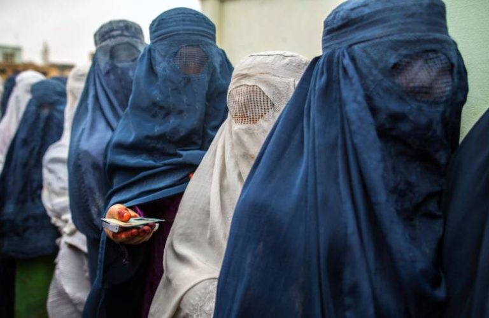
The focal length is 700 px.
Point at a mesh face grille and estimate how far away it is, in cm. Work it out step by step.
Pixel: (425, 76)
Edges: (392, 67), (451, 83)
Size in pixels = √((451 − 392)² + (83 − 67)²) = 61 px
Actual size ≈ 10.6 cm
Distance from the camera = focal length × actual size ÷ size in pixels = 700 × 10.6 ÷ 61 = 121.6 cm
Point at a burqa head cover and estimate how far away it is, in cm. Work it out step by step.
Pixel: (100, 119)
Edges: (77, 228), (121, 20)
Size in pixels = √((121 − 77)² + (228 − 20)²) = 213 px
Actual size ≈ 62.9 cm
Distance from the camera = focal length × actual size ÷ size in pixels = 700 × 62.9 ÷ 213 = 206.7 cm
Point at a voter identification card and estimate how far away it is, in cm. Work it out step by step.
Pixel: (129, 224)
Edges: (102, 225), (164, 220)
Size in pixels = √((164 − 102)² + (225 − 220)²) = 62 px
Actual size ≈ 13.8 cm
Distance from the camera = focal length × actual size ÷ size in pixels = 700 × 13.8 ÷ 62 = 155.8 cm
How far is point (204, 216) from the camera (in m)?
1.532
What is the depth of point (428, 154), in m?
1.227
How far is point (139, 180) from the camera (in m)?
1.745
